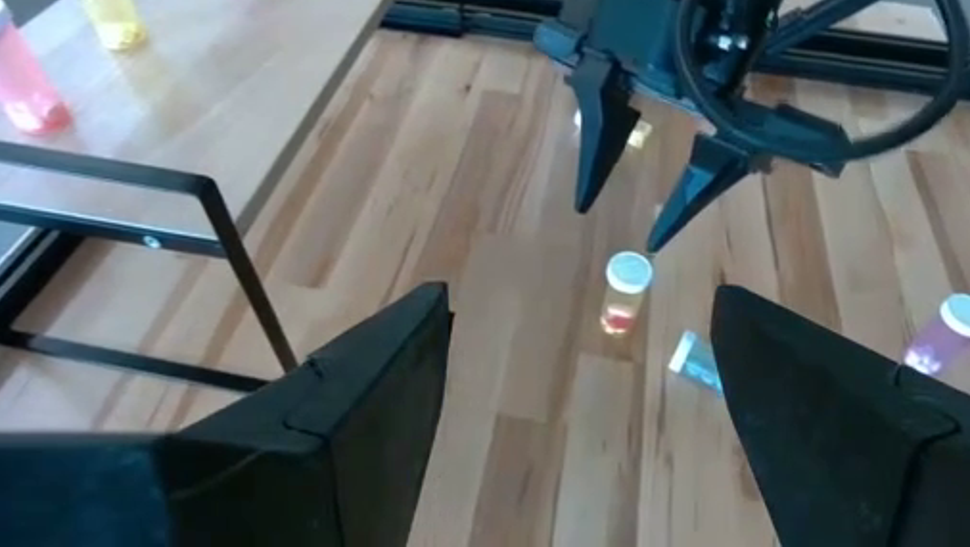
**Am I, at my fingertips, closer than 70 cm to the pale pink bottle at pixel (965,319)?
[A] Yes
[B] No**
A

